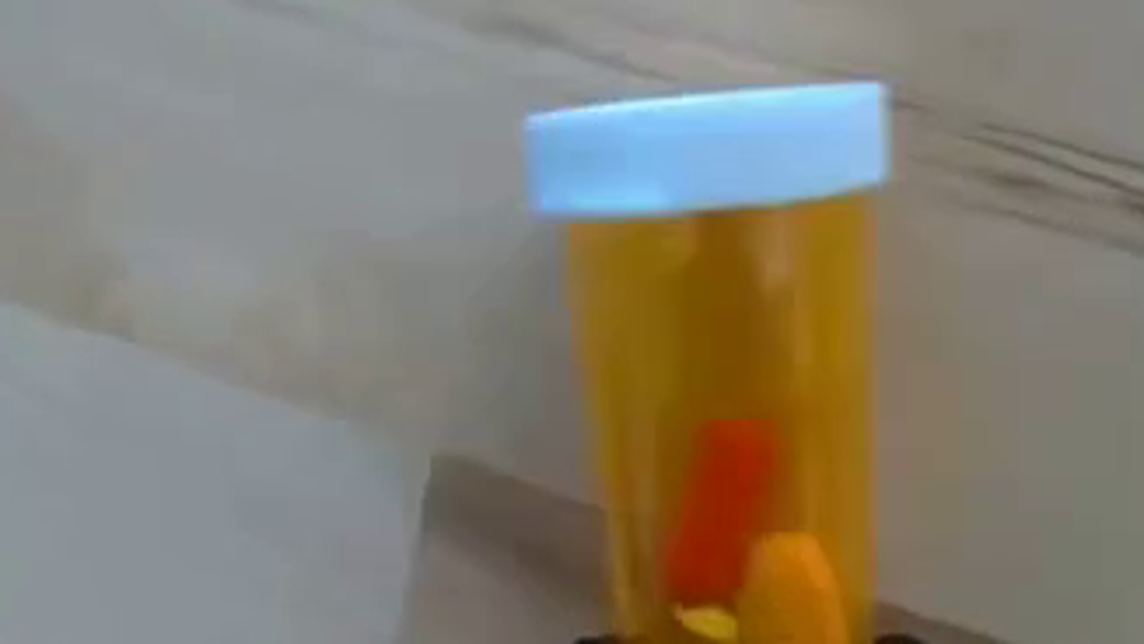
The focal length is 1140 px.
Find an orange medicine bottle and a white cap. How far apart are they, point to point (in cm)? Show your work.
Orange medicine bottle: pixel (708, 190), depth ≈ 8.2 cm
White cap: pixel (771, 145), depth ≈ 8.0 cm
Difference in the image plane ≈ 0.5 cm
Depth difference = 8.2 − 8.0 = 0.2 cm
Total distance = √(difference in the image plane² + depth difference²) = √(0.5² + 0.2²) = 0.5 cm
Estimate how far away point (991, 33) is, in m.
0.089
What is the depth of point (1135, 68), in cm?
8.8
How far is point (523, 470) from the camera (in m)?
0.110
